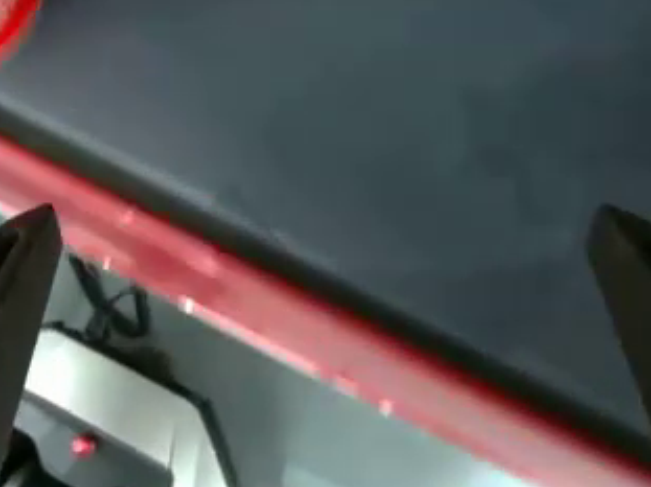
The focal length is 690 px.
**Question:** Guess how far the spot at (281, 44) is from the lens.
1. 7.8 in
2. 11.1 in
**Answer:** 1.

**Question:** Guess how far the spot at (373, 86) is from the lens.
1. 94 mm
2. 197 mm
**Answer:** 2.

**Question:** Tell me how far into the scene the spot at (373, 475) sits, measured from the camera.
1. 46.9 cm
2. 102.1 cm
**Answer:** 2.

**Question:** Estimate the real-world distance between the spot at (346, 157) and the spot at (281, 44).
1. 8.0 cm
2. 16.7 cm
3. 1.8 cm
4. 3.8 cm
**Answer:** 4.

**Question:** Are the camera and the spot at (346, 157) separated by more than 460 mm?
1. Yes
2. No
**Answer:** 2.

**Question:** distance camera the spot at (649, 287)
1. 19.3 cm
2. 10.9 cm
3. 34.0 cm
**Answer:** 2.

